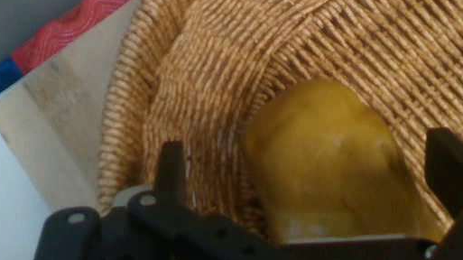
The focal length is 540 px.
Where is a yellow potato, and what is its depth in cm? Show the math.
Location: (330, 151)
Edge pixels: (265, 214), (399, 145)
Apparent size = sqrt((399 - 265)**2 + (214 - 145)**2) = 151 px
True size ~ 5.3 cm
Distance = focal length * true size / apparent size = 540 * 5.3 / 151 = 19.0 cm
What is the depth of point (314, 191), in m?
0.185
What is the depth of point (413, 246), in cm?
10.9
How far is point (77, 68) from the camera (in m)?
0.258
